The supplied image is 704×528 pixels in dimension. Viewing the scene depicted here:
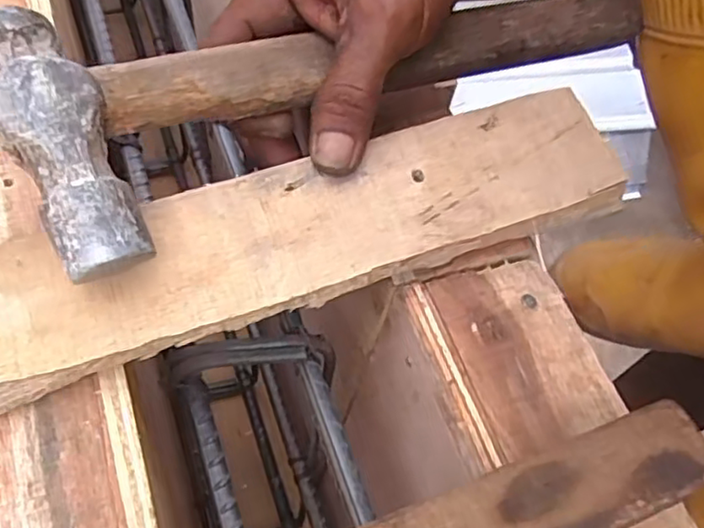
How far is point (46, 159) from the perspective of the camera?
20.7 centimetres

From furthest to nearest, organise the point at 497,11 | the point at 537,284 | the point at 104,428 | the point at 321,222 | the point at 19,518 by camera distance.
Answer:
the point at 497,11 > the point at 537,284 > the point at 321,222 > the point at 104,428 > the point at 19,518

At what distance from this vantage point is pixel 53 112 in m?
0.21

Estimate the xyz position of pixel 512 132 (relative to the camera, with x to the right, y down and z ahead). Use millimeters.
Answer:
(69, -57, 292)

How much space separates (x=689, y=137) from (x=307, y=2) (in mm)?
234

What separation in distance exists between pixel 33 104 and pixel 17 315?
72mm

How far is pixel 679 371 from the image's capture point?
0.57 m

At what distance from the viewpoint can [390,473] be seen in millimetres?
332

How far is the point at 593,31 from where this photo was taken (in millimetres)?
345

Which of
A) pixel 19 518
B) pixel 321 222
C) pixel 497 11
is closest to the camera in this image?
pixel 19 518

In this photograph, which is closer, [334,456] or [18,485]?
[18,485]

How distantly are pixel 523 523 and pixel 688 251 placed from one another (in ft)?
1.25

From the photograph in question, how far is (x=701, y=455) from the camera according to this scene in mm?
217

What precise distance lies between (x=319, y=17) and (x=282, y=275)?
4.21 inches

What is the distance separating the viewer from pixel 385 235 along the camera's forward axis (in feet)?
0.85

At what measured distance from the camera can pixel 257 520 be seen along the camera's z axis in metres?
0.58

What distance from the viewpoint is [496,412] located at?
24.9 cm

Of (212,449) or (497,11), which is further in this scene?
(497,11)

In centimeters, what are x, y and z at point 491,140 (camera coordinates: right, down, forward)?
(5.9, -5.3, 28.7)

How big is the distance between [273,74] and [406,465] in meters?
0.18

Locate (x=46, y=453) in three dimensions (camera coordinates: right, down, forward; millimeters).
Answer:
(-107, 66, 219)

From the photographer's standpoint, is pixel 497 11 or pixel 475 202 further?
pixel 497 11

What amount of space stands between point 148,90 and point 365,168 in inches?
3.53
